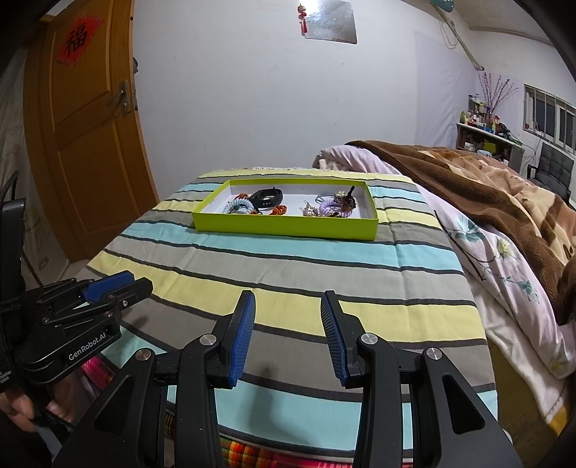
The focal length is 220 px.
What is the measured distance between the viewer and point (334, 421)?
0.12m

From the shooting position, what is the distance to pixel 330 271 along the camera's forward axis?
0.810 ft

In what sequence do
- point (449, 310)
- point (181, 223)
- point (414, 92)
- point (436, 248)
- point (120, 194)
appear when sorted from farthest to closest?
point (414, 92) → point (120, 194) → point (181, 223) → point (436, 248) → point (449, 310)

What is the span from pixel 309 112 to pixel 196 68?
2.586 feet

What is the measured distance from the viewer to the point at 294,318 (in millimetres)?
198

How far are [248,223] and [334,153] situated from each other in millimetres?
594

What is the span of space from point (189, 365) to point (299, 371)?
0.12 metres

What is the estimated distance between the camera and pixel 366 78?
1.19 meters

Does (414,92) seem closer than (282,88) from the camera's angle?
No

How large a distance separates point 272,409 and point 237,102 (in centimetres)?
142.6

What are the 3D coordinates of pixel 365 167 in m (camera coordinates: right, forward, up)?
(0.253, 0.649, 0.236)

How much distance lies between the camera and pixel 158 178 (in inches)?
49.83

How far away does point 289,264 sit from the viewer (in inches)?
10.32

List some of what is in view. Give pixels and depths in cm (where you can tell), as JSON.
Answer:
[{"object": "striped cloth", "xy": [306, 274], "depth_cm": 24.7}, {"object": "wooden door", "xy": [89, 144]}, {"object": "purple coil hair tie", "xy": [333, 208]}, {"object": "black wristband", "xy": [266, 197]}, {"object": "lime-green shallow box", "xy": [284, 227], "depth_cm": 30.2}, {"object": "light-blue coil hair tie", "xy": [239, 207]}]

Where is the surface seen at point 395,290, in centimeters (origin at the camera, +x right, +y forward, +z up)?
(11.7, 21.3, -5.2)

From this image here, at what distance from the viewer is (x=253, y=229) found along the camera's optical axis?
0.31 meters

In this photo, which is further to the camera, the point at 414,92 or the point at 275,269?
the point at 414,92

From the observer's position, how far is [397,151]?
692 mm
